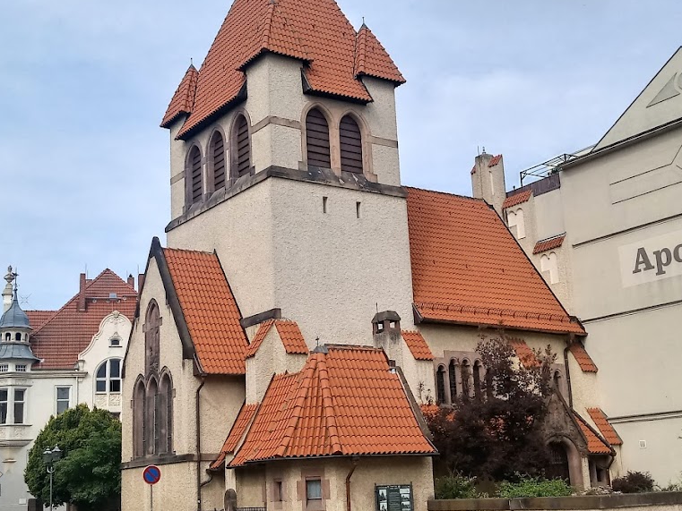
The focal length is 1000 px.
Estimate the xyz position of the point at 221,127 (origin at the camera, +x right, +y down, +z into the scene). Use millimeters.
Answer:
(-4127, -4437, 34289)

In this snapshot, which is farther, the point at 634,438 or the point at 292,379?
the point at 634,438

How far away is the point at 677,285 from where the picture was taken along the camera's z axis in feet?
117

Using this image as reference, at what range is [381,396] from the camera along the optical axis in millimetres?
27545

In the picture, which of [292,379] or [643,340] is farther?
[643,340]

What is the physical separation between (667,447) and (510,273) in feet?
27.1

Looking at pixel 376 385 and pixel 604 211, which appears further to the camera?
pixel 604 211

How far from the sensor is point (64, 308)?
6223 centimetres

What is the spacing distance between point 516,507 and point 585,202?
18.2 meters

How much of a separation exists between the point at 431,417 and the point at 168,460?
827 centimetres

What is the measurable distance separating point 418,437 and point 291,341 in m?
4.80

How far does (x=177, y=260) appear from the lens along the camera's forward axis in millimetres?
32476

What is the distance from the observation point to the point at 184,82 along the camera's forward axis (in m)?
37.2

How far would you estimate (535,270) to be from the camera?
39952 mm

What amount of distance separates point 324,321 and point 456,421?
5.53 m

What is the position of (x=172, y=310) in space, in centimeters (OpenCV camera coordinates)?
(-527, 173, 3101)

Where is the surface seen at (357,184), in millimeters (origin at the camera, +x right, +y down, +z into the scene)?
(528, -2349, 33043)

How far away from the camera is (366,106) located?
34383mm

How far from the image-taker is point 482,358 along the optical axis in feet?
103

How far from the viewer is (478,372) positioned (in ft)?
111

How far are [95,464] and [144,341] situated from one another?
12.8 metres
